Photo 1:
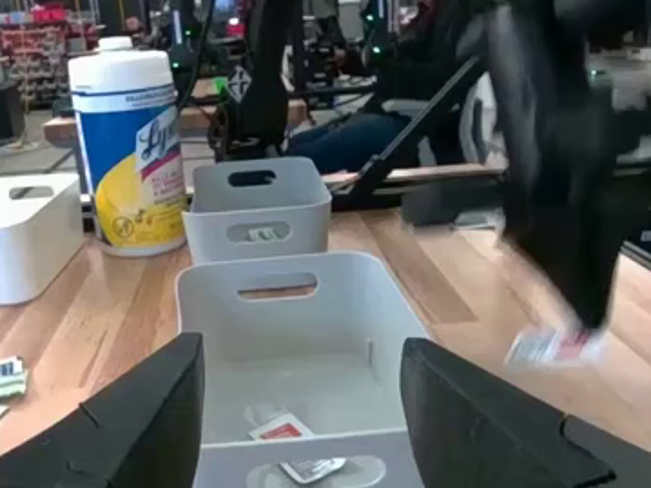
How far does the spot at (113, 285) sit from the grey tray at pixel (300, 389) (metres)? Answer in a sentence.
The 3D distance between the grey tray at pixel (300, 389) and the spot at (113, 285) comes to 0.29 meters.
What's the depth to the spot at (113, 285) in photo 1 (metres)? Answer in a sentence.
Relative to the camera, the spot at (113, 285) in photo 1 sits at a depth of 0.60 meters.
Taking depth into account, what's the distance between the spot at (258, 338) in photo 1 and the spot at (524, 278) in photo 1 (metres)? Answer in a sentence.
Measured point to point, the spot at (258, 338) in photo 1 and the spot at (524, 278) in photo 1 are 0.28 meters apart.
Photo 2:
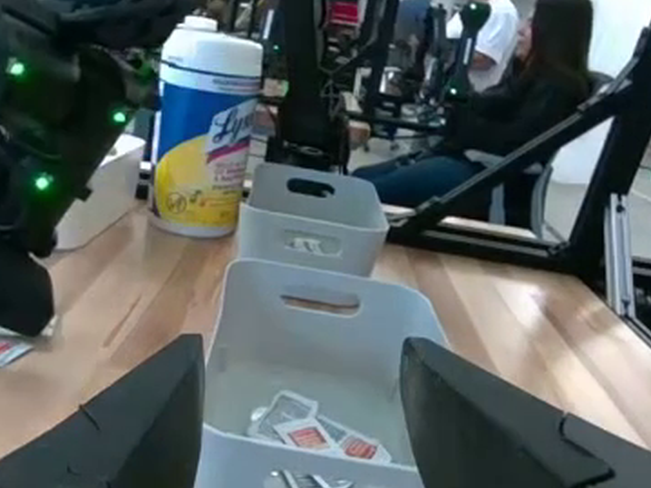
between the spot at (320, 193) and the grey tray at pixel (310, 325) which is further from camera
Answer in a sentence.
Checking the spot at (320, 193) against the grey tray at pixel (310, 325), the farther from the camera turns out to be the spot at (320, 193).
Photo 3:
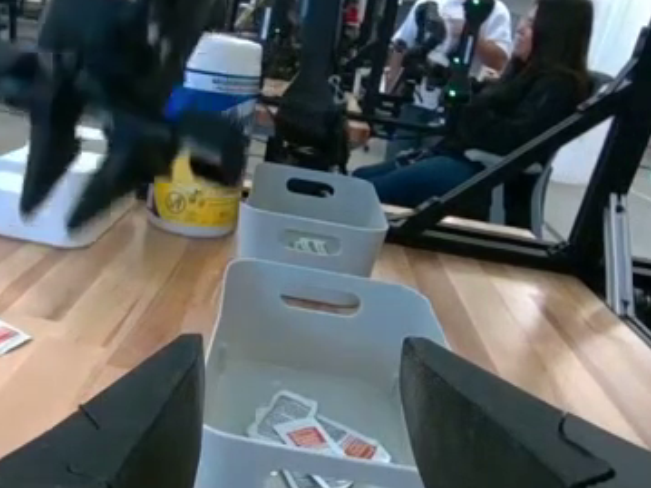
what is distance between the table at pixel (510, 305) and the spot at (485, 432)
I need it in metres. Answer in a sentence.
The Euclidean distance from the table at pixel (510, 305) to the spot at (485, 432) measures 0.60 meters.
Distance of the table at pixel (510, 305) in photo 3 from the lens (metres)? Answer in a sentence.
The camera is separated from the table at pixel (510, 305) in photo 3 by 0.65 meters.
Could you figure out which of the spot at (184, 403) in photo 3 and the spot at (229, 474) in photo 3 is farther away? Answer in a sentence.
Between the spot at (184, 403) in photo 3 and the spot at (229, 474) in photo 3, the one lying at greater depth is the spot at (229, 474) in photo 3.
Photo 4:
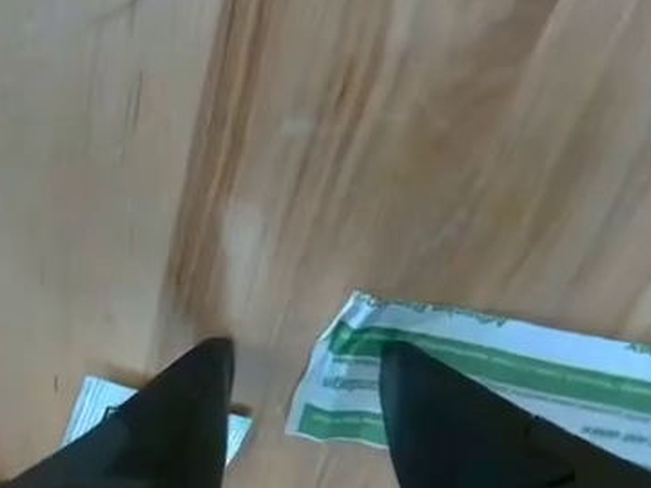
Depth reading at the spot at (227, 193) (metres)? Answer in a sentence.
The spot at (227, 193) has a depth from the camera of 0.08 meters.
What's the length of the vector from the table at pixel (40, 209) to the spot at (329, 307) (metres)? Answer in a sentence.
As the crow flies, the table at pixel (40, 209) to the spot at (329, 307) is 0.05 meters.
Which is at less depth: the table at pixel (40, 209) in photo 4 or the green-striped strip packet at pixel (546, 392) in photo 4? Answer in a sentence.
Depth-wise, of the table at pixel (40, 209) in photo 4 and the green-striped strip packet at pixel (546, 392) in photo 4, the nearer is the table.
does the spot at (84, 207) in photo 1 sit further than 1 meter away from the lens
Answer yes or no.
No
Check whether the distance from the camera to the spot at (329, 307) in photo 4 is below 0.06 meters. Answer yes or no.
No
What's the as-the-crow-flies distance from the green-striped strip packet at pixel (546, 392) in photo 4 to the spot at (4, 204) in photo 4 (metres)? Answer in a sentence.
The real-world distance between the green-striped strip packet at pixel (546, 392) in photo 4 and the spot at (4, 204) in photo 4 is approximately 0.09 meters.
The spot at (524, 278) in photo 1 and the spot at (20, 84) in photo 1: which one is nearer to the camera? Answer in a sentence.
Of the two, the spot at (524, 278) in photo 1 and the spot at (20, 84) in photo 1, the one nearest the camera is the spot at (524, 278) in photo 1.
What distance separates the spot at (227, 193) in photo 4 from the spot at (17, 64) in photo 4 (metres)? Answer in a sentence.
The direct distance between the spot at (227, 193) in photo 4 and the spot at (17, 64) in photo 4 works out to 0.03 meters.
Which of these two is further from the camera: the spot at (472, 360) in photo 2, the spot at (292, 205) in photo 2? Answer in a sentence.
Comparing how far the spot at (472, 360) in photo 2 and the spot at (292, 205) in photo 2 are from the camera, the farther is the spot at (292, 205) in photo 2.
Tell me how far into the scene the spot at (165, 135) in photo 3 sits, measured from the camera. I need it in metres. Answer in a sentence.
Measured from the camera, the spot at (165, 135) in photo 3 is 0.35 meters away.
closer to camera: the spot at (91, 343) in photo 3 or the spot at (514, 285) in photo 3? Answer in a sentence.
Comparing the spot at (91, 343) in photo 3 with the spot at (514, 285) in photo 3, the nearer to the camera is the spot at (91, 343) in photo 3.
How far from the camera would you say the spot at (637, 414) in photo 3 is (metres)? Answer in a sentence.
The camera's distance to the spot at (637, 414) in photo 3 comes out to 0.49 meters.
